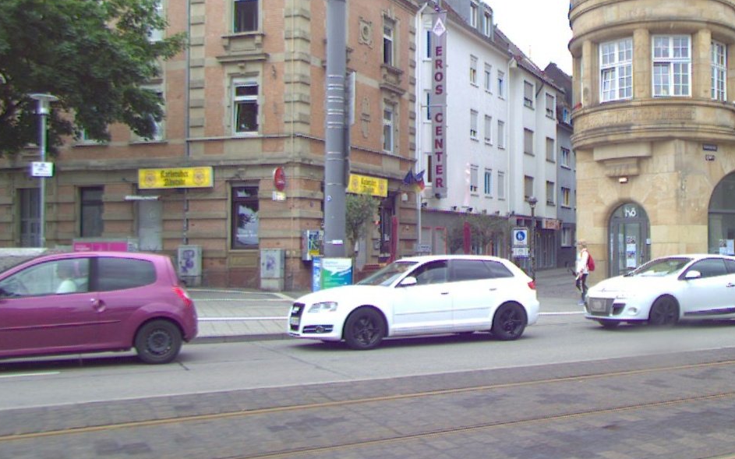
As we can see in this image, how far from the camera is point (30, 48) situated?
21.3 meters

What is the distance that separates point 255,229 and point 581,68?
12.6 metres

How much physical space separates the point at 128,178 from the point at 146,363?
21.6m

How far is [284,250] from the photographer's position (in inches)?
1082

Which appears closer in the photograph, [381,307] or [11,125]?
[381,307]

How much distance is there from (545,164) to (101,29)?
115ft

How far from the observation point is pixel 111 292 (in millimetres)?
10315

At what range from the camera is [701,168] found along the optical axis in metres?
21.2

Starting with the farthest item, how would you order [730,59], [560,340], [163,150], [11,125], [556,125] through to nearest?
[556,125], [163,150], [11,125], [730,59], [560,340]

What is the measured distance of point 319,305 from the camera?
1161 cm

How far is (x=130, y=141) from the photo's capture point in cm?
3005

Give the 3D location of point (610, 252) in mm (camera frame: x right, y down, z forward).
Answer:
(7367, 693, 22538)

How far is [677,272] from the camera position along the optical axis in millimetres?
13914

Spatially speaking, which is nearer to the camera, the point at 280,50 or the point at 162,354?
the point at 162,354

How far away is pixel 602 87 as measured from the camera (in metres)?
25.1

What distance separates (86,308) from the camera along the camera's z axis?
10216 mm

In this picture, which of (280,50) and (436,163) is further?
(436,163)

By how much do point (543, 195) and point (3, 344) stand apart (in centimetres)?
4340

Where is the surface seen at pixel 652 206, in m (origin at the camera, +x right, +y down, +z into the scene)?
(8.15, -0.65, 21.12)

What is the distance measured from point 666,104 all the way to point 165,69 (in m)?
18.2

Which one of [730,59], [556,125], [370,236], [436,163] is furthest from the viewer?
[556,125]

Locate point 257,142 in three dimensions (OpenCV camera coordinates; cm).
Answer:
(-381, -296, 2798)

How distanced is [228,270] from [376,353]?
1890cm
